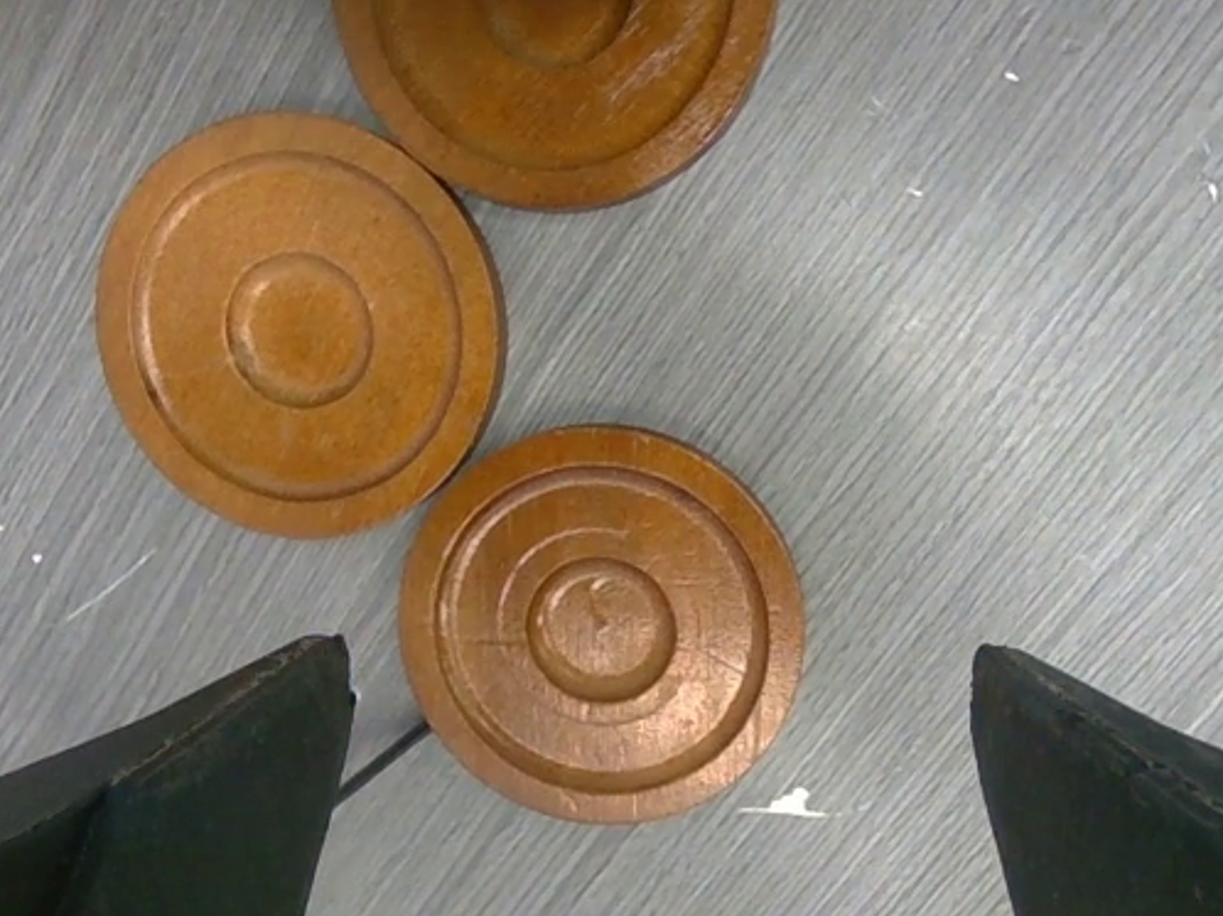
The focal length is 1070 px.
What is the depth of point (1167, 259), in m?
0.261
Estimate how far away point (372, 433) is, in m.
0.281
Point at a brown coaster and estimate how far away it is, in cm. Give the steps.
Location: (295, 276)
Edges: (148, 174), (448, 474)
Size in the image = sqrt((448 - 148)^2 + (474 - 174)^2) = 424 px
Actual size: about 10.9 cm
Depth = focal length * actual size / size in the image = 1070 * 10.9 / 424 = 27.5 cm
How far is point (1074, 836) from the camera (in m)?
0.112
